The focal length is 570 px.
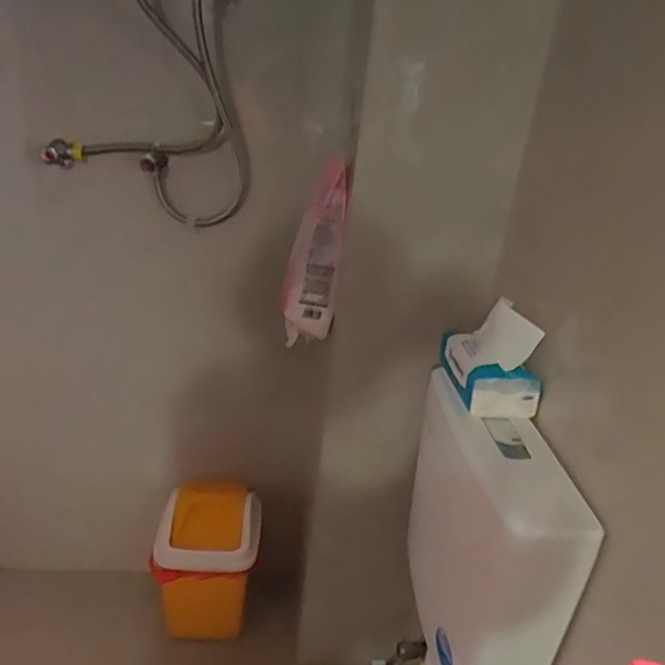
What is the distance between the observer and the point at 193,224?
3.681 ft

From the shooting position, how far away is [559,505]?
22.31 inches

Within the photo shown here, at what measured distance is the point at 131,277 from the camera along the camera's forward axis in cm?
131.1

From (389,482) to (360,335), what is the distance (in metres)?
0.327

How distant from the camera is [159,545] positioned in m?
1.209

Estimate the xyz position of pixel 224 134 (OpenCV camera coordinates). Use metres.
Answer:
(-0.196, -0.359, 1.032)

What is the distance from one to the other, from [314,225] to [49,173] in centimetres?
53.0

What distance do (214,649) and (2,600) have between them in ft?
1.604

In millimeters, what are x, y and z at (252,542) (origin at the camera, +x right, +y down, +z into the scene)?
(-172, 449, 1219)

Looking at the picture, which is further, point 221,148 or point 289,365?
point 289,365

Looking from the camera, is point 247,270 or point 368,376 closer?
point 368,376

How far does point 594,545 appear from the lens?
573 millimetres

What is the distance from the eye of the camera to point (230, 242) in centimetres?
120.0

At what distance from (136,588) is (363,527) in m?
0.572

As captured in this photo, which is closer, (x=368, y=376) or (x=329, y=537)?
(x=368, y=376)

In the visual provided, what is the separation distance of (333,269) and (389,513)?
1.743 feet

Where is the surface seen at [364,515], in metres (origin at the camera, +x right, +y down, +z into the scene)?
(0.066, 0.381, 1.184)

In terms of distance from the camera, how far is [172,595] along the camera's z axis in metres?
1.297

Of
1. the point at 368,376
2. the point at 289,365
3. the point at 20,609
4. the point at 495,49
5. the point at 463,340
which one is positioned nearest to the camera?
the point at 463,340

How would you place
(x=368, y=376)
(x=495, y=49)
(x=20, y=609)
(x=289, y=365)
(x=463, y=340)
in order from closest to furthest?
(x=463, y=340) < (x=368, y=376) < (x=495, y=49) < (x=20, y=609) < (x=289, y=365)

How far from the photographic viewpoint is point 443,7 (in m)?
0.969

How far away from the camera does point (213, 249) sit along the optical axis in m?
1.213

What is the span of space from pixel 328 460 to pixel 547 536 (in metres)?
0.609
